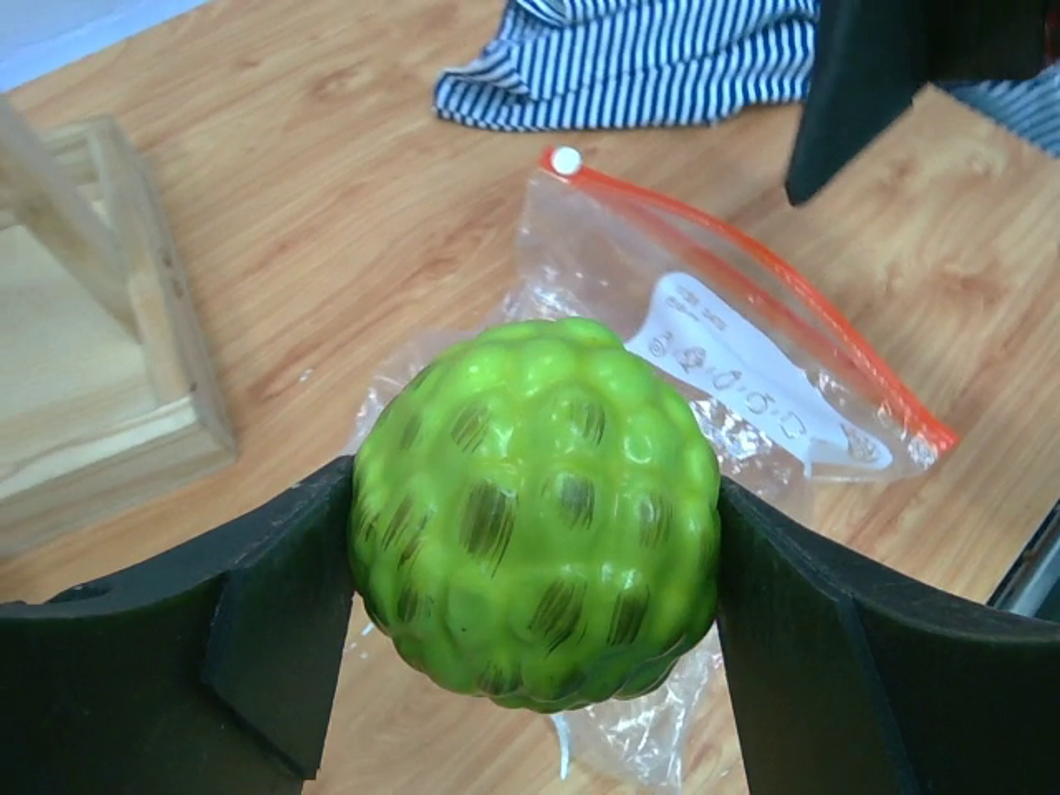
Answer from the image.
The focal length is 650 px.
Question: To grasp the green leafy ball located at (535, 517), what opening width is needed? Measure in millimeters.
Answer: 66

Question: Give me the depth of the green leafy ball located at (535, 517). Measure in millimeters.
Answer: 99

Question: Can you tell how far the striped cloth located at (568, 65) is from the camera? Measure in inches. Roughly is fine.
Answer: 19

